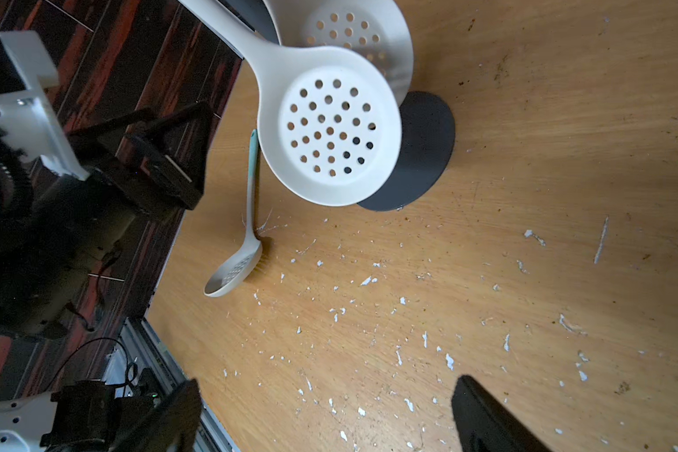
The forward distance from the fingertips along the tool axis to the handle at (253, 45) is 15.5 cm.
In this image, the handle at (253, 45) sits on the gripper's left.
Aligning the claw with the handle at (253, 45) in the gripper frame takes 4.4 cm left and 10.0 cm up.
